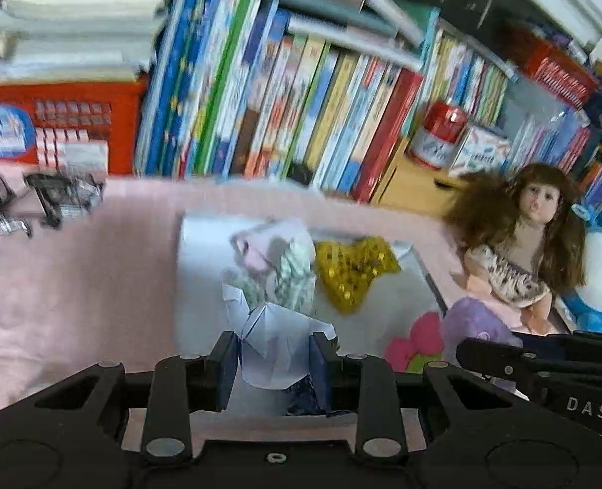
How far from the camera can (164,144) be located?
1.485 ft

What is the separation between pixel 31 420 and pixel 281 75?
0.473 m

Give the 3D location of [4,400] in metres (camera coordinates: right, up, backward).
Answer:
(-0.222, -0.118, -0.193)

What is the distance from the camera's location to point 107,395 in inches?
2.83

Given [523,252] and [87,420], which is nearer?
[87,420]

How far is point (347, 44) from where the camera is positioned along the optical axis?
1.424 feet

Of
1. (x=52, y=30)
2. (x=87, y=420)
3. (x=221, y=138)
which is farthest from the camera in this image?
(x=221, y=138)

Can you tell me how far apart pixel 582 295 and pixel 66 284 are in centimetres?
70.6

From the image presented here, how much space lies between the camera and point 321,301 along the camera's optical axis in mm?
385

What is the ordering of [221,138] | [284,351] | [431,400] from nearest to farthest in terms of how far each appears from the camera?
[431,400]
[284,351]
[221,138]

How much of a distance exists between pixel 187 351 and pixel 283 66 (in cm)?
36.2

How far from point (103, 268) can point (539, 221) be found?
595mm

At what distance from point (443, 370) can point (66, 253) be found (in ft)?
1.171

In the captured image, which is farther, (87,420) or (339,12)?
(339,12)

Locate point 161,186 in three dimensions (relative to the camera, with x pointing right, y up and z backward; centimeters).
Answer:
(-17.8, 7.5, -44.6)

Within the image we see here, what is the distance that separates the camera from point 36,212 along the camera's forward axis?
333 millimetres

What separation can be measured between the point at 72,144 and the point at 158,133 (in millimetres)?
113

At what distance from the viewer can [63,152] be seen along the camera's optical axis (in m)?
0.383

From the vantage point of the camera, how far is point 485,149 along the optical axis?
22.58 inches

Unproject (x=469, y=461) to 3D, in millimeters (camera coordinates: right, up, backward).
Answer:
(30, -37, -51)

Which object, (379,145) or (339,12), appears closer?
(339,12)

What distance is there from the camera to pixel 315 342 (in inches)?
5.12

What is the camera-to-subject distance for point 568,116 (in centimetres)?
58.9
